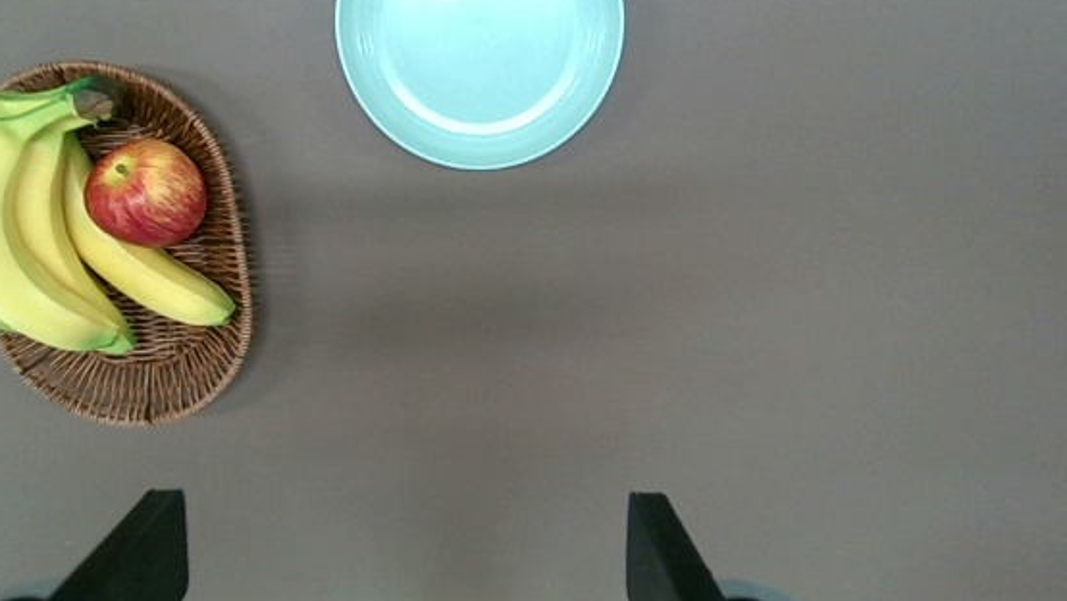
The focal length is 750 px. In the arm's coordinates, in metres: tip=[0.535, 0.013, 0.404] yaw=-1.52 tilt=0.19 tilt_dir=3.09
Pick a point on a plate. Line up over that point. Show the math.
Plate: pixel (478, 4)
Going straight down, the gripper lands at: (452, 163)
Gap right in the image ≈ 0.020 m
Gap up in the image ≈ 0.109 m
Image right, in the arm's axes = (cos(yaw), sin(yaw)) = (cos(-1.52), sin(-1.52)) = (0.051, -0.999)
Image up, in the arm's axes = (-sin(yaw), cos(yaw)) = (0.999, 0.051)
Move = gap right × image right + gap up × image up = 0.020 × (0.051, -0.999) + 0.109 × (0.999, 0.051) = (0.110, -0.014) m
Target = tip + move = (0.535, 0.013) + (0.110, -0.014) = (0.645, -0.001) m
Length of the move = √(0.110² + (-0.014)²) = 0.111 m
Lined up to begin with (within 0.02 m)? 0.111 ≥ 0.02, so no
